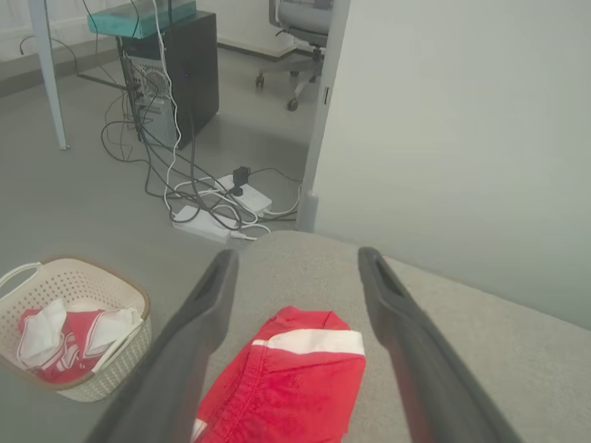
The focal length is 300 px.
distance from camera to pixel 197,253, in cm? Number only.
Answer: 93.1
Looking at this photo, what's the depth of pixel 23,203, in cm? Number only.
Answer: 102.6
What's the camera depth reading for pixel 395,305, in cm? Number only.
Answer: 7.5
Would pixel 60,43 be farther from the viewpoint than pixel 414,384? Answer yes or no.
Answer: yes
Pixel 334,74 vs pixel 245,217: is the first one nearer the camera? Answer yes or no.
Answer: yes
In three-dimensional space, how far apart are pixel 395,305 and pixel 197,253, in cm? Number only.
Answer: 91.9
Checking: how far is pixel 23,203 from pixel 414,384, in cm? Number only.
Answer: 136.2
